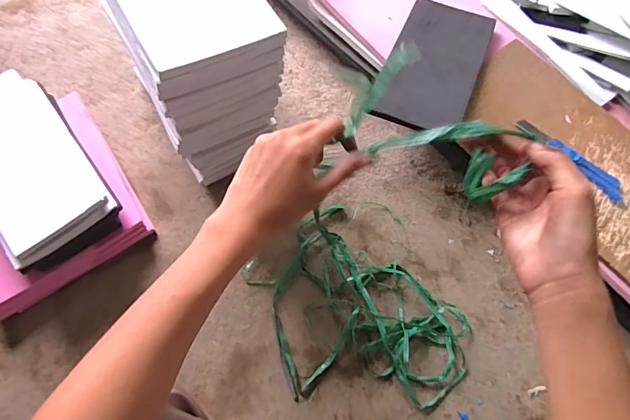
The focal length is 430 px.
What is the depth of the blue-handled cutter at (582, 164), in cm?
67.6
